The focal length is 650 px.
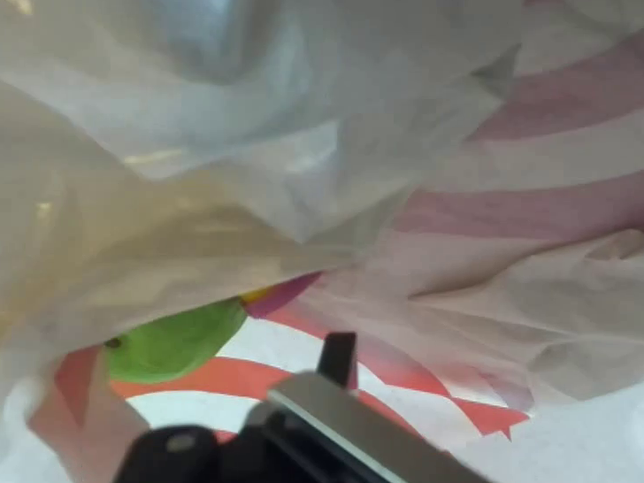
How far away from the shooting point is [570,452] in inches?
10.91

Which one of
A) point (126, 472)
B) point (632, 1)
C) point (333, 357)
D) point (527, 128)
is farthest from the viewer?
point (527, 128)

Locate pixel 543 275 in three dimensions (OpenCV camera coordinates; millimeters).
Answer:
(81, 12, 228)

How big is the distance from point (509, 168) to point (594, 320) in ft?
0.207

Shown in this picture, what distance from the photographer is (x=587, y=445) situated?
270 millimetres

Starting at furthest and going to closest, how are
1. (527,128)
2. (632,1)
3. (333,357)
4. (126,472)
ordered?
(527,128)
(632,1)
(333,357)
(126,472)

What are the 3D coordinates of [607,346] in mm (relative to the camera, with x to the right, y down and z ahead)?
(107, 39, 230)

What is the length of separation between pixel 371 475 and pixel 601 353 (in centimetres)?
17.7

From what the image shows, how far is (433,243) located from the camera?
0.245 meters

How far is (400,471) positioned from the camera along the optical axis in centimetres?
8.8

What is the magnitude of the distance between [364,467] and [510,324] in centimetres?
16.8

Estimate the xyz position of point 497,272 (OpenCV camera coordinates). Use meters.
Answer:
(0.067, 0.012, 0.240)

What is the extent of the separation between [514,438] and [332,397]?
0.197m

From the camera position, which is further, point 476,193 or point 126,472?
point 476,193

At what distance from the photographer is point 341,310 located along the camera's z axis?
0.273m

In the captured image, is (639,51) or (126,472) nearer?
(126,472)

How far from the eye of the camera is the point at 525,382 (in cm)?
25.9

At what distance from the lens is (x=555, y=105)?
201 millimetres

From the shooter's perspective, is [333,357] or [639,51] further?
[639,51]

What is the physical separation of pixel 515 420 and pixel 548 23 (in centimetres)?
17.1

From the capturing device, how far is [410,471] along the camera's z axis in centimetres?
8.8

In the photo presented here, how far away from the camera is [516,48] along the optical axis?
181 mm
